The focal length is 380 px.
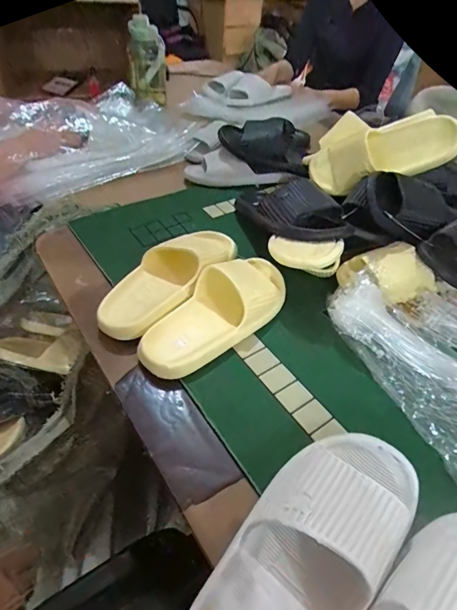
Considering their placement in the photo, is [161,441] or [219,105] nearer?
[161,441]

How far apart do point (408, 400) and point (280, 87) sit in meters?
1.21

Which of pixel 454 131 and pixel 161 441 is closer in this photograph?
pixel 161 441

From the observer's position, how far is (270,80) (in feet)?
4.35

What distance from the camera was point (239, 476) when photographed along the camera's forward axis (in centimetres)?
38.1

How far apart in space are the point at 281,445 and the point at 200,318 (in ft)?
0.62

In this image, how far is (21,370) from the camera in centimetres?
78.2

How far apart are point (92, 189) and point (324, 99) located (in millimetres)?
908

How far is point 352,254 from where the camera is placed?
24.00 inches

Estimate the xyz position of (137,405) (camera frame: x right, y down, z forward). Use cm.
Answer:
(-10.5, 11.5, 43.6)

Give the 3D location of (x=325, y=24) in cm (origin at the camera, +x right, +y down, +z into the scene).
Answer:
(37.2, -107.6, 145.8)

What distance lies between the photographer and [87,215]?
72.6 centimetres

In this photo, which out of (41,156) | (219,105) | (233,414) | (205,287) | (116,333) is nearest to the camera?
(233,414)

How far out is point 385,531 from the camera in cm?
30.3

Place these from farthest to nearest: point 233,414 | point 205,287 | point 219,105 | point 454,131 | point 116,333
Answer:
point 219,105, point 454,131, point 205,287, point 116,333, point 233,414

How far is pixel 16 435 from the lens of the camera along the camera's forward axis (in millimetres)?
691

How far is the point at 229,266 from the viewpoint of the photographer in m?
0.56

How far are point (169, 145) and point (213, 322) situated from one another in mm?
615

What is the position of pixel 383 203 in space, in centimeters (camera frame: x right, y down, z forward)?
(23.6, -15.4, 57.6)

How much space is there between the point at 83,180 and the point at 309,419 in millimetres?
670

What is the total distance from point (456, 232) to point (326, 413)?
0.36m

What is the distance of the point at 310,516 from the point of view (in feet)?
0.98

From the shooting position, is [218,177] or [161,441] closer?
[161,441]
